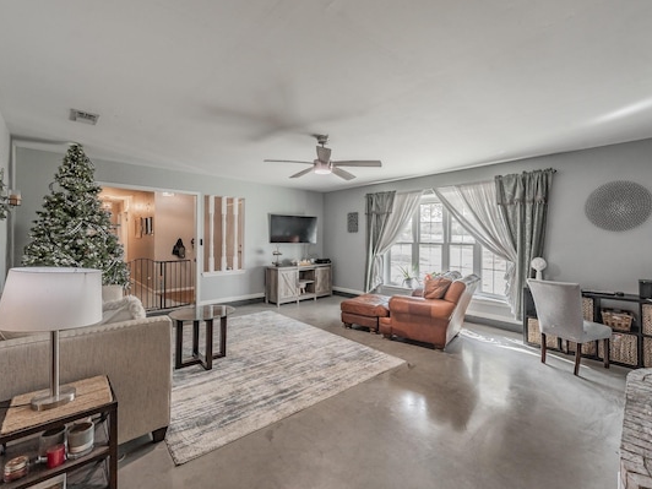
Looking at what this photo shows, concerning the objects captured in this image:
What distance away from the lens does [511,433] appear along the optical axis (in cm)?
217

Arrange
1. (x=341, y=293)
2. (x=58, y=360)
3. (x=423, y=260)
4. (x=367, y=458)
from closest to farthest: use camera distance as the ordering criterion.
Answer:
(x=58, y=360), (x=367, y=458), (x=423, y=260), (x=341, y=293)

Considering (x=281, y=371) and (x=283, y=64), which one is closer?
(x=283, y=64)

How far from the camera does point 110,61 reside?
209cm

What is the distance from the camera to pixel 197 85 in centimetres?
240

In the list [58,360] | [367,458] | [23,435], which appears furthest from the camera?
[367,458]

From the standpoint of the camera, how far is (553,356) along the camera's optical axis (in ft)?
11.9

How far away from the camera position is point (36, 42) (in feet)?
6.16

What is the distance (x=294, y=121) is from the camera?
10.1 feet

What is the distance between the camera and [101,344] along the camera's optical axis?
1.74 meters

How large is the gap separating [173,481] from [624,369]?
4.32 meters

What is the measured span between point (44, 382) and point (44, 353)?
0.15m

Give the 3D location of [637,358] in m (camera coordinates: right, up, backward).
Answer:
(3.25, -1.19, -3.22)

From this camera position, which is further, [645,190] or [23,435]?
[645,190]

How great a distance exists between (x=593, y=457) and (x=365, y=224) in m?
5.02

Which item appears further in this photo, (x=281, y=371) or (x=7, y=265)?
(x=7, y=265)

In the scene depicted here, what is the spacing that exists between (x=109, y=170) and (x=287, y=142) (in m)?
2.94

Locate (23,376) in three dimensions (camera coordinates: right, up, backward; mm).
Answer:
(-1551, -679, -1507)

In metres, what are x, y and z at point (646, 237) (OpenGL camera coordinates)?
(3.63, 0.08, -3.52)

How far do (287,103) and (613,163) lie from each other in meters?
3.94

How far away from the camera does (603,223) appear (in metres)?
3.79

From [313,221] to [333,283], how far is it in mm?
1574

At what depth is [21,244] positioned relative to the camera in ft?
13.1
